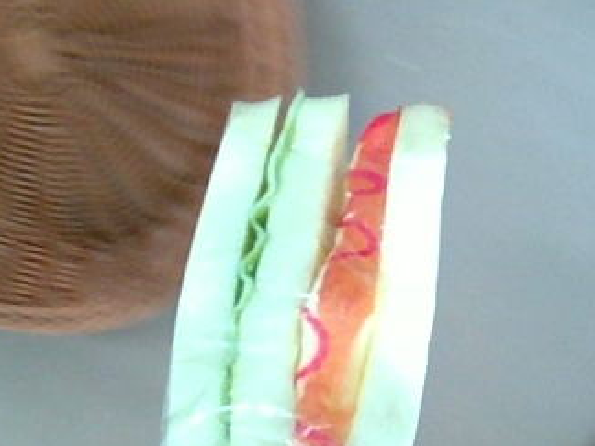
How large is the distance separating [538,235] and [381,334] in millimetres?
310

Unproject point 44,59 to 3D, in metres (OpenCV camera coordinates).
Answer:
(-0.137, -0.089, 0.404)

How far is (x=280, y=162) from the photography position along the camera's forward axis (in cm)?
13.8

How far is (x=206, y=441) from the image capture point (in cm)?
11.0

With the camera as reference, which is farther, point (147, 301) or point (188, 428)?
point (147, 301)

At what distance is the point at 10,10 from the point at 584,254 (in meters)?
0.344

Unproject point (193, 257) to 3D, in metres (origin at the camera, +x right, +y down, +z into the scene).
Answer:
(-0.018, 0.006, 0.128)

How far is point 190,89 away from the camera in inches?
15.53

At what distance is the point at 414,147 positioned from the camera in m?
0.136

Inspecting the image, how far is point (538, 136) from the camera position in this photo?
1.262 ft

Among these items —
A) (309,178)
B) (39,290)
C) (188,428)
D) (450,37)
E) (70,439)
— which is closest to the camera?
(188,428)

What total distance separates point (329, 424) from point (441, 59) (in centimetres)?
30.7

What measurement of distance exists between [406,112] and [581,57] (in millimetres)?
270

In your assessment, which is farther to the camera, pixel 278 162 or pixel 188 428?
pixel 278 162

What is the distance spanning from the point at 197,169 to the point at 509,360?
216mm

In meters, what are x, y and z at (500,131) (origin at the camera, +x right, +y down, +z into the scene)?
(0.111, -0.050, 0.387)

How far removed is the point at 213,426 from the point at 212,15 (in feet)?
1.007

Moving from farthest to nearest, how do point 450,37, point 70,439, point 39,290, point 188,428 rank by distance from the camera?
1. point 70,439
2. point 39,290
3. point 450,37
4. point 188,428

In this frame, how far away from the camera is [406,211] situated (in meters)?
0.126

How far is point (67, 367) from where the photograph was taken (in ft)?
1.532

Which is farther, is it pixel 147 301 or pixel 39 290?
pixel 39 290

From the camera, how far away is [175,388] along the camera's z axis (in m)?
0.117

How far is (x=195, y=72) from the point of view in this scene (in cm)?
39.2
